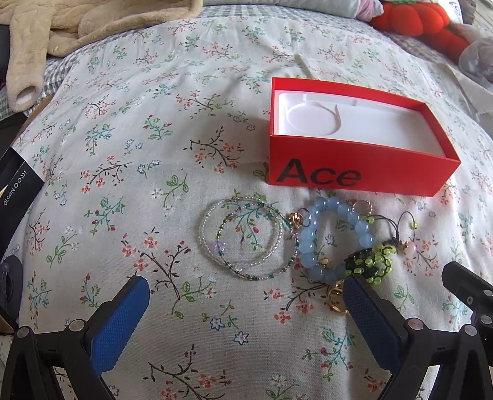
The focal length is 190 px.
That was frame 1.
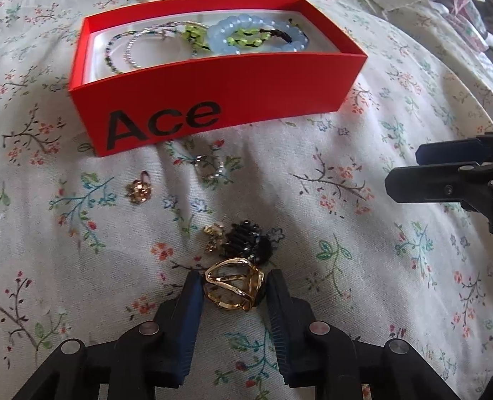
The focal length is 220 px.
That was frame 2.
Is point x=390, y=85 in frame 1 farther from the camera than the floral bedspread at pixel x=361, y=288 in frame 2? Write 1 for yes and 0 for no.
1
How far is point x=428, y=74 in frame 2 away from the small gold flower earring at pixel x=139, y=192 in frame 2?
about 39.9 cm
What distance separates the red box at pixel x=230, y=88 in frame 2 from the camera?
about 13.7 cm
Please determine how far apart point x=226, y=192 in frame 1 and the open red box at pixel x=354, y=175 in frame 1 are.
about 11.0 cm
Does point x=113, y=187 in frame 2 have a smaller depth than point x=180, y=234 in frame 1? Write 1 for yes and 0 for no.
1
